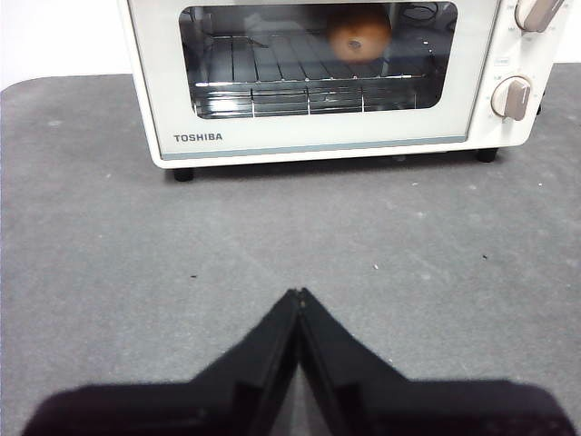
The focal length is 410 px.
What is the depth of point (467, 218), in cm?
35.7
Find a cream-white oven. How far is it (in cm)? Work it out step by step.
Pixel: (354, 90)
Edge pixels: (136, 89), (544, 89)
Span in pixels = 544 - 136 = 408 px
True span ≈ 35.5 cm
Distance = focal length * true span / span in pixels = 410 * 35.5 / 408 = 35.7 cm
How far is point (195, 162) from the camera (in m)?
0.375
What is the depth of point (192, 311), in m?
0.272
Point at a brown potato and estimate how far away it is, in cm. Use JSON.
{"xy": [359, 36], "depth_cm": 34.1}
